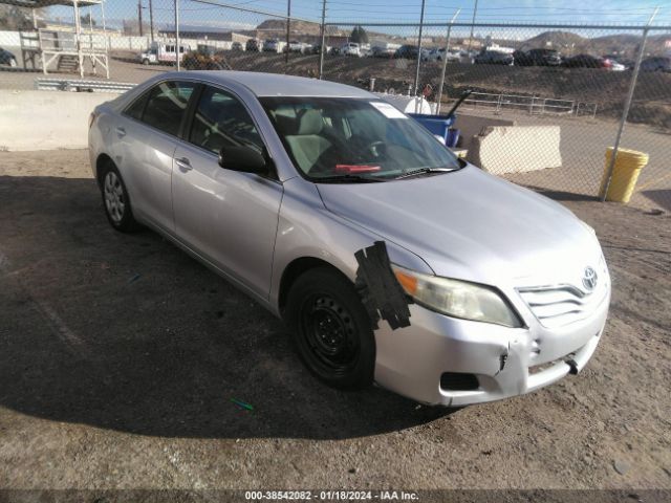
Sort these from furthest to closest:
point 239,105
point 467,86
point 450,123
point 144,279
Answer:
point 467,86, point 450,123, point 144,279, point 239,105

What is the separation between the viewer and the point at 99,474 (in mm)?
2266

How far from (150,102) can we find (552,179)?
811cm

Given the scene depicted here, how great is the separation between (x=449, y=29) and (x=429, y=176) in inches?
272

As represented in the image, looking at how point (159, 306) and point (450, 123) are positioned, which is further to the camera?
point (450, 123)

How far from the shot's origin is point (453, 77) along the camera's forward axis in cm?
4034

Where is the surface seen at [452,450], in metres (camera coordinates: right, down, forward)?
(0.60, 1.01, 2.60)

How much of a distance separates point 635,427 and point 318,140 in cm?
252

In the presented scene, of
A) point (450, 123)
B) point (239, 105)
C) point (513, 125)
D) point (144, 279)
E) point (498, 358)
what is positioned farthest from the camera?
point (513, 125)

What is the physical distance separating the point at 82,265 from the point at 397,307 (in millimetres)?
3063

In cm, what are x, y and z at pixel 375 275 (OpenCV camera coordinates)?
(19, 11, 244)

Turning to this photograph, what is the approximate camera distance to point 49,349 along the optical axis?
3105mm

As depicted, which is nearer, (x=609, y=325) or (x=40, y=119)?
(x=609, y=325)

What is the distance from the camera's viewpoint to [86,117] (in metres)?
8.85

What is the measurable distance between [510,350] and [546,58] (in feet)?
118

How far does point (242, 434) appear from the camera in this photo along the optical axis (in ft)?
8.42

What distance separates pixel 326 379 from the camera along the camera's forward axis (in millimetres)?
2869

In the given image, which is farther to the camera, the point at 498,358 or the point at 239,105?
the point at 239,105

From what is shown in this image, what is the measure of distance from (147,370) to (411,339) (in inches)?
63.8

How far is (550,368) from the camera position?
8.45 feet

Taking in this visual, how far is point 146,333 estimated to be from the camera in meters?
3.35

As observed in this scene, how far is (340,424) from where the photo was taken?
2.69 meters

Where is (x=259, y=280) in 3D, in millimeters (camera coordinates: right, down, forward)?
(-473, 179, 3164)
